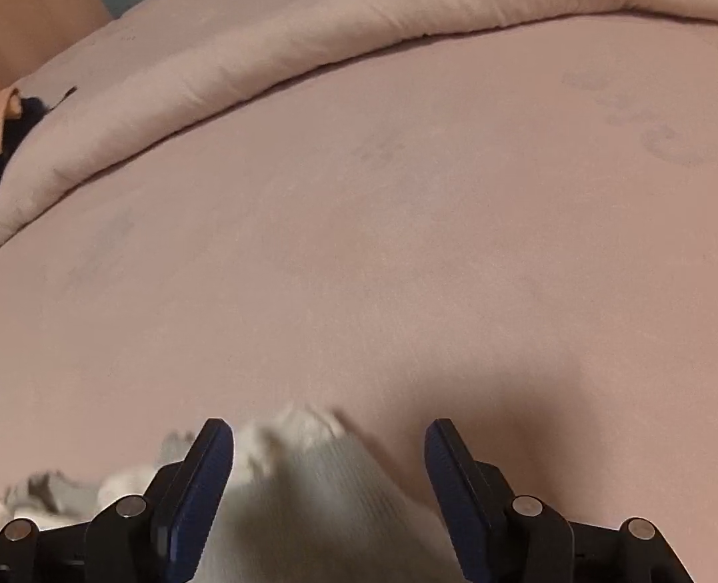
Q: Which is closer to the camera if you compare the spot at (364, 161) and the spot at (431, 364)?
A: spot at (431, 364)
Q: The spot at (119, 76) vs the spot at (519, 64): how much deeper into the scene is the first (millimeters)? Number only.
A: 128
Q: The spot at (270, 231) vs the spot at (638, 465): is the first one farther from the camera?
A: Yes
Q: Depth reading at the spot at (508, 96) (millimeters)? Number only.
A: 290
